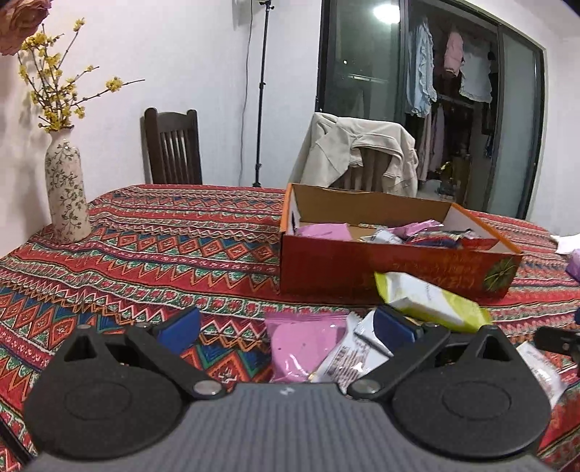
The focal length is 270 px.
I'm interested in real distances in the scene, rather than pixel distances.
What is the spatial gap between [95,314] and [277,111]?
1764mm

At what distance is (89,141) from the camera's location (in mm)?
491

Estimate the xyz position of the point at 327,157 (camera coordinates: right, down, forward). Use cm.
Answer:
(17.4, -36.7, 113.9)

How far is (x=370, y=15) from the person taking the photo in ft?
4.916

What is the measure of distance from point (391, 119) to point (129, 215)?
1981 millimetres

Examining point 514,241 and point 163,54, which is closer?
point 514,241

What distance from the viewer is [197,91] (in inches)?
41.63

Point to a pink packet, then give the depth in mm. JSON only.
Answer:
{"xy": [301, 345], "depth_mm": 195}

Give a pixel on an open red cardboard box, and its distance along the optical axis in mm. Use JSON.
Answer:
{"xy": [363, 265], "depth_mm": 269}

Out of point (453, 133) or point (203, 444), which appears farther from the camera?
point (453, 133)

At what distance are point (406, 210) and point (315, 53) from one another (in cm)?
168.8

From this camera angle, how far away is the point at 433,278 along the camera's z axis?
27.5 centimetres

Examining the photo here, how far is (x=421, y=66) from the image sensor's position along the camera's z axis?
1.969 m

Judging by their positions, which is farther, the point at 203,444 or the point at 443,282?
the point at 443,282

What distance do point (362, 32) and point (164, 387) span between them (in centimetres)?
232.3

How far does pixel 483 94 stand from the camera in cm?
213.2

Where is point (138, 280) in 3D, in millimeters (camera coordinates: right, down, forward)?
(-179, 46, 288)

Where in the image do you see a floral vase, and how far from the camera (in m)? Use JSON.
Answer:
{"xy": [67, 192], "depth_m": 0.321}

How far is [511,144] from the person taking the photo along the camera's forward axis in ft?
5.795

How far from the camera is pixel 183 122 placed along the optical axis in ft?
3.149
